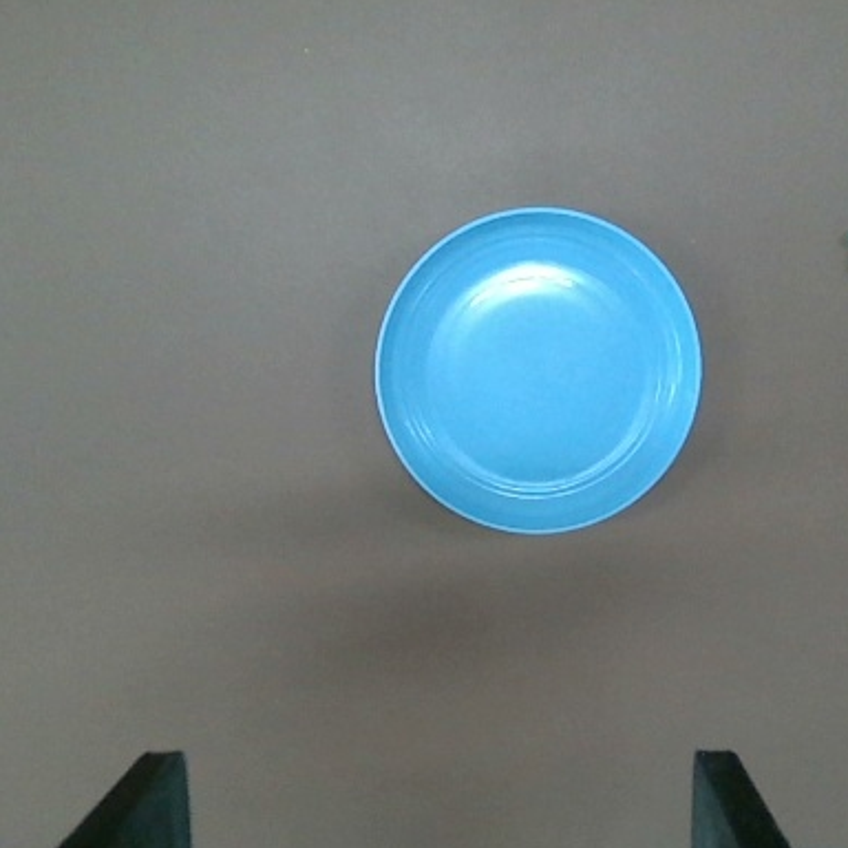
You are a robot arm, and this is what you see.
1. Compared to 40 cm, is the blue plate at x=537, y=347 wider? True or false?
false
2. The blue plate at x=537, y=347 is how far from the camera?
53.4 cm
